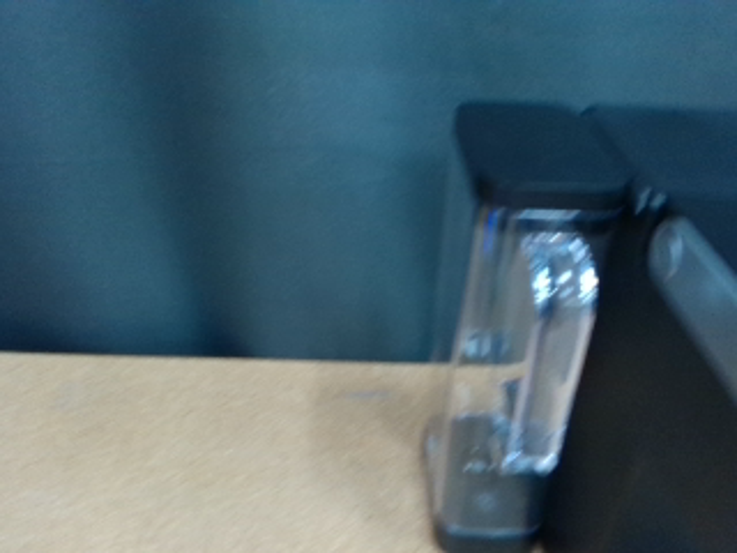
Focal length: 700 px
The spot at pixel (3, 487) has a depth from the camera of 54.4 centimeters.
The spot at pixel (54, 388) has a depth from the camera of 63.4 centimeters.
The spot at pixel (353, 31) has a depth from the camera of 51.9 centimeters.
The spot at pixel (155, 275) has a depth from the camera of 64.4 centimeters.
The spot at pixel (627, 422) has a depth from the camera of 36.5 centimeters.
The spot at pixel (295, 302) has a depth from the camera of 65.2 centimeters.
